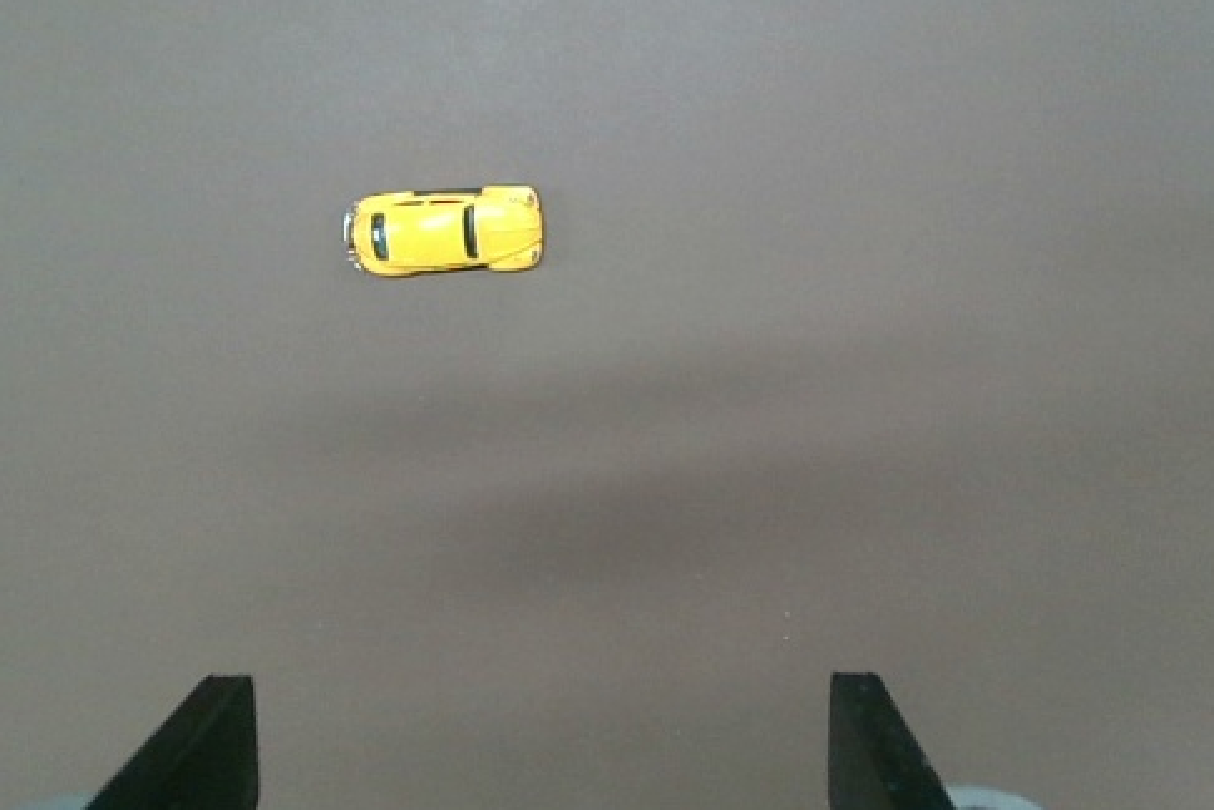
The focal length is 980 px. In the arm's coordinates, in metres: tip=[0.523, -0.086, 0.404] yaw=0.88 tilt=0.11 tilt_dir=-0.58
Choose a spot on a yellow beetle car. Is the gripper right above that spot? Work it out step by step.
Yellow beetle car: pixel (407, 234)
Spot straight below the gripper: (580, 288)
Error right in the image ≈ -0.094 m
Error up in the image ≈ 0.037 m
Image right, in the arm's axes = (cos(yaw), sin(yaw)) = (cos(0.88), sin(0.88)) = (0.637, 0.771)
Image up, in the arm's axes = (-sin(yaw), cos(yaw)) = (-0.771, 0.637)
Move = error right * image right + error up * image up = -0.094 * (0.637, 0.771) + 0.037 * (-0.771, 0.637) = (-0.088, -0.049) m
Goal = tip + move = (0.523, -0.086) + (-0.088, -0.049) = (0.435, -0.135) m
Distance to move = sqrt((-0.088)^2 + (-0.049)^2) = 0.101 m
Lined up (within 0.02 m)? 0.101 >= 0.02, so no
